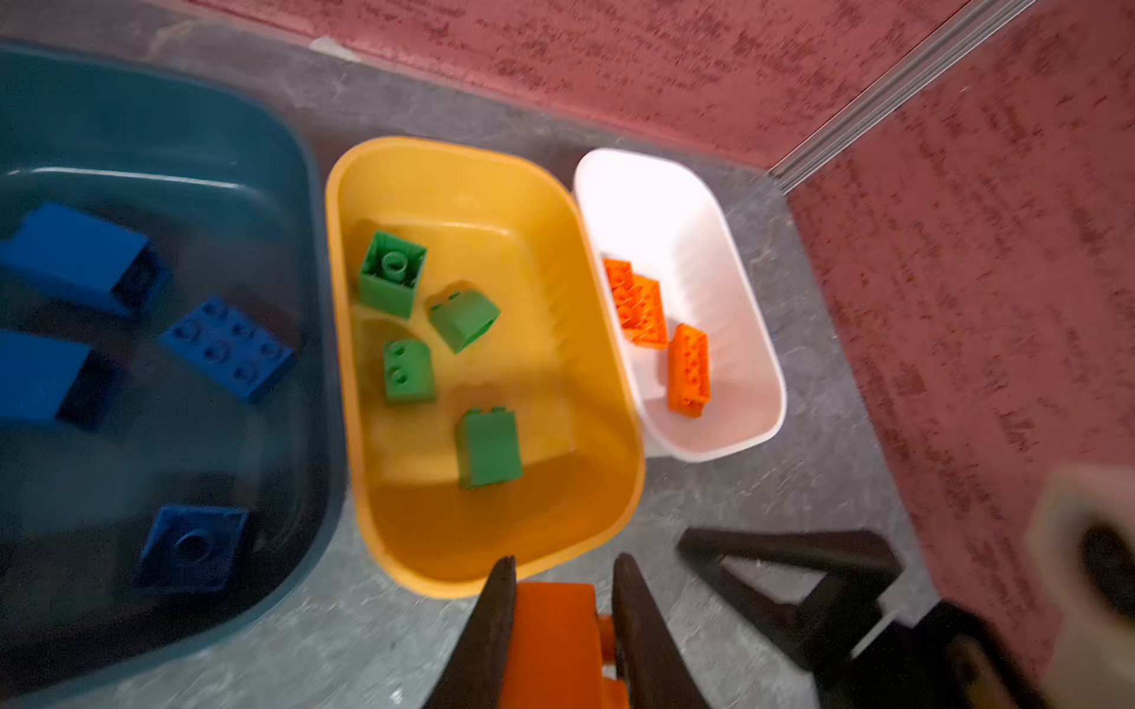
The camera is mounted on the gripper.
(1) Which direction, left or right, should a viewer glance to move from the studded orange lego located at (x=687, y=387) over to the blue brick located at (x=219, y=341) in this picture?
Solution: left
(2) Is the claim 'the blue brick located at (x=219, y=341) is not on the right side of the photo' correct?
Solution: yes
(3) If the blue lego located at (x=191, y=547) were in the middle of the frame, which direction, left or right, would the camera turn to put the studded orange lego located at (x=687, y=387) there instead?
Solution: right
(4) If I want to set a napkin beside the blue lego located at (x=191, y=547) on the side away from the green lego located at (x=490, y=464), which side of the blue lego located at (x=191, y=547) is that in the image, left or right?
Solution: left
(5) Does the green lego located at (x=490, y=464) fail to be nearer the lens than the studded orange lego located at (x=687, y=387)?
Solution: no
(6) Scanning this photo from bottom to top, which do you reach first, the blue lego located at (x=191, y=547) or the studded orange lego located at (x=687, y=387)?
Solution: the blue lego
